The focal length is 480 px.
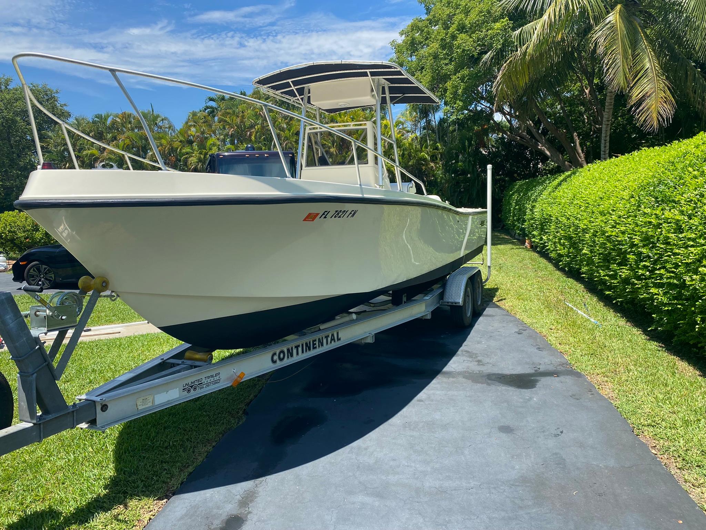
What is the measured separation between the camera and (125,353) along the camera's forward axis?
5902 mm

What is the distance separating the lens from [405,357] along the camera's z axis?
18.5ft

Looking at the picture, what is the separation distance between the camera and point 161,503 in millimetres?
3010

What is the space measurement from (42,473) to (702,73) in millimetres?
16591

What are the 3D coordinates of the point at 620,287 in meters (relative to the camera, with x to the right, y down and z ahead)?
(3.71, 0.31, 6.67)

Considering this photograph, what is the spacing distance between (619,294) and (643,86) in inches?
234

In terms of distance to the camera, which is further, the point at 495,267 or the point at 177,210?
the point at 495,267

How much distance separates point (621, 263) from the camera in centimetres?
668

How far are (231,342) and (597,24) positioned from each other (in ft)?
40.4

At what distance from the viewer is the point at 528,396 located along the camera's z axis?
4.39 metres

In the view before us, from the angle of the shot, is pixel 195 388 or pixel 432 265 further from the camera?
pixel 432 265

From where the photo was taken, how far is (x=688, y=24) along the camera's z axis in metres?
10.9

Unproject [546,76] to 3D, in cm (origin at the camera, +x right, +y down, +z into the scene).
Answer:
(545, -532, 1359)

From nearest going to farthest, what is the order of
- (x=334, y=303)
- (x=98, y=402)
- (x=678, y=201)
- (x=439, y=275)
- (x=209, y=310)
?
(x=98, y=402) → (x=209, y=310) → (x=334, y=303) → (x=678, y=201) → (x=439, y=275)

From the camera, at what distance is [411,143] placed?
2494 centimetres

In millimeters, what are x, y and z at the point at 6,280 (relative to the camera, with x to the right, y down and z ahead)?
(-8934, 386, 12422)

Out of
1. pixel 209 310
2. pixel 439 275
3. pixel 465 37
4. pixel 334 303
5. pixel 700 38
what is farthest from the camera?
pixel 465 37

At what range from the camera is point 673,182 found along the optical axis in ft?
17.5

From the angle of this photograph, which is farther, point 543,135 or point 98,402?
point 543,135

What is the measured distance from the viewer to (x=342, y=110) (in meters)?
6.09

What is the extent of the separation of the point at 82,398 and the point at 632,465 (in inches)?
141

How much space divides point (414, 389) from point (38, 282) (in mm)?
9522

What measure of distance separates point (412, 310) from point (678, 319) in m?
2.85
